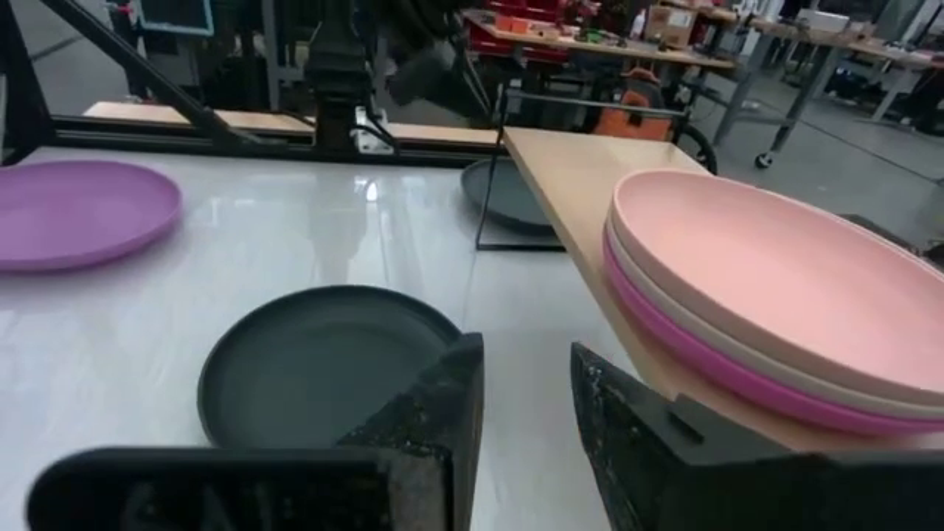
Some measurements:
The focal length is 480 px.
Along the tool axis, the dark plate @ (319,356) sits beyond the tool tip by 231 mm.
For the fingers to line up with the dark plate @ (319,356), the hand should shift 133 mm to the left.
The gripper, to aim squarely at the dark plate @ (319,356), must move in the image down.
